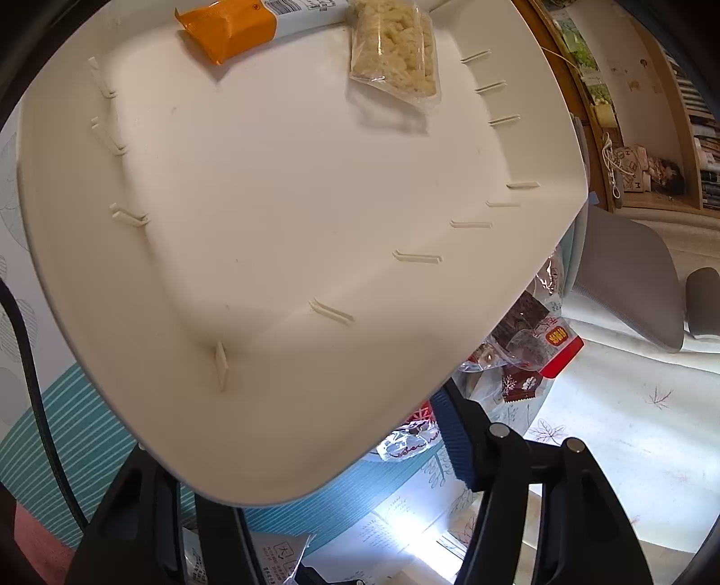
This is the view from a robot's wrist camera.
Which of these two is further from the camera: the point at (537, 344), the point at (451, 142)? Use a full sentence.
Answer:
Ranking the point at (537, 344) and the point at (451, 142) by depth, the farther comes out as the point at (451, 142).
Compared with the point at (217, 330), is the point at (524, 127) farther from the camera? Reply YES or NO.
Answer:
YES
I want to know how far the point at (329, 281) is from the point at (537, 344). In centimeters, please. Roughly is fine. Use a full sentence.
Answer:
Measured in 3D, the distance from the point at (329, 281) to the point at (537, 344) is 14 centimeters.
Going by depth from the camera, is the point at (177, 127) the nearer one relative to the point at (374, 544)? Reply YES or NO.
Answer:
YES
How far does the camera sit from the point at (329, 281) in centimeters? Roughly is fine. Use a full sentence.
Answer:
In this image, the depth of the point at (329, 281) is roughly 14 centimeters.
